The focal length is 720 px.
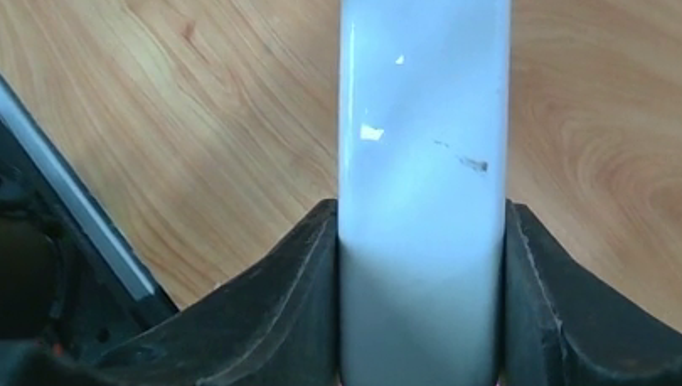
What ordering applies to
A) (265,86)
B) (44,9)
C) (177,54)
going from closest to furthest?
(265,86)
(177,54)
(44,9)

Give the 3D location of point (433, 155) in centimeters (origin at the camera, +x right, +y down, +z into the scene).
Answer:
(1.5, -0.6, 11.3)

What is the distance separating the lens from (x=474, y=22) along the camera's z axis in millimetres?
110

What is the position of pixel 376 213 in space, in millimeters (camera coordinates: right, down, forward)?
(6, 3, 116)

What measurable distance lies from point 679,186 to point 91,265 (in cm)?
24.8

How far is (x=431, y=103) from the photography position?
113 mm

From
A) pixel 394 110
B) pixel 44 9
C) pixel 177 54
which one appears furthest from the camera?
pixel 44 9

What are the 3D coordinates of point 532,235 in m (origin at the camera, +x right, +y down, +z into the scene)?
(0.032, 0.007, 0.120)

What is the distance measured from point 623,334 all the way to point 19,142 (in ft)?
1.162

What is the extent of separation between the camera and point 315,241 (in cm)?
12.1

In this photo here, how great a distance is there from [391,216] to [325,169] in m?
0.189

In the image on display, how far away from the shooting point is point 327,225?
0.130m

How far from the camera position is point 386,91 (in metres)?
0.113

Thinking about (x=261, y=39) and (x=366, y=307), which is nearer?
(x=366, y=307)

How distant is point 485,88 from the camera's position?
0.111 meters

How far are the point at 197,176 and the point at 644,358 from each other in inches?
10.93

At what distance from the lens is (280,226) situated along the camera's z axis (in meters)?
0.309

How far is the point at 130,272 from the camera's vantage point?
0.336 metres

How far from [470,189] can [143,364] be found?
5.7 centimetres

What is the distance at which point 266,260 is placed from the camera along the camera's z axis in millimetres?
114

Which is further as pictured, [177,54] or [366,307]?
[177,54]

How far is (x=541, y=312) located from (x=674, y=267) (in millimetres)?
178
